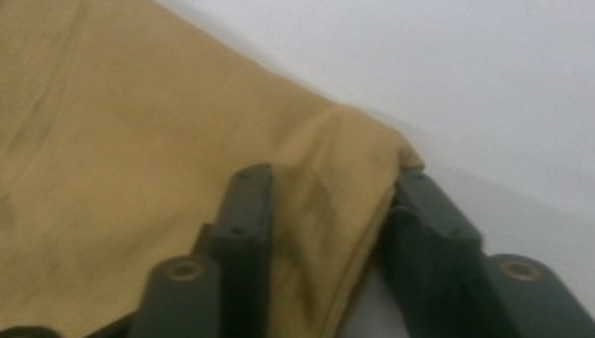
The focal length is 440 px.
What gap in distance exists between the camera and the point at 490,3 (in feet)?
0.444

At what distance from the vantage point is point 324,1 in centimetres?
14.5

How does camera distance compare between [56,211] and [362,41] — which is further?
[362,41]

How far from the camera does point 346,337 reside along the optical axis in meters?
0.109

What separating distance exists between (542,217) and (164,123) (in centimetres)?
9.8

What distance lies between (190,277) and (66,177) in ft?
0.192

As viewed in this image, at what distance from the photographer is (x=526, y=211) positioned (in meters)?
0.113

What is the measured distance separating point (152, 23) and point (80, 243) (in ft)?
0.212

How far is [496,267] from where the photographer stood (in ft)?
0.214

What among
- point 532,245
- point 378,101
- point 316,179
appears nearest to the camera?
point 316,179

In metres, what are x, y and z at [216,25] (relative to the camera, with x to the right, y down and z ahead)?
(-0.028, -0.050, 0.149)

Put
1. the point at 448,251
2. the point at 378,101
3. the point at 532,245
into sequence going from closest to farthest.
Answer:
the point at 448,251
the point at 532,245
the point at 378,101

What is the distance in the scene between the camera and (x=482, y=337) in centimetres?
6.3

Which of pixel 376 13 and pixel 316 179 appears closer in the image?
pixel 316 179

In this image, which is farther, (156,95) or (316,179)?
(156,95)

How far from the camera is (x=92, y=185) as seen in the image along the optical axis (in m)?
0.101

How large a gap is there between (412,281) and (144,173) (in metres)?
0.064

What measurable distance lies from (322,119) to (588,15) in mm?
94

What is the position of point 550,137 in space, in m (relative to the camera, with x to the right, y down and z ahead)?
(0.068, -0.009, 0.118)

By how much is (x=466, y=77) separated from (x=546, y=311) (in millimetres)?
85

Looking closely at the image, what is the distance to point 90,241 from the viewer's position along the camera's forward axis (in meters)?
0.093

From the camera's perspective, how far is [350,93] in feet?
0.433

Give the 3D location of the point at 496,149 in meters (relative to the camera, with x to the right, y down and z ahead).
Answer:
(0.054, -0.005, 0.119)
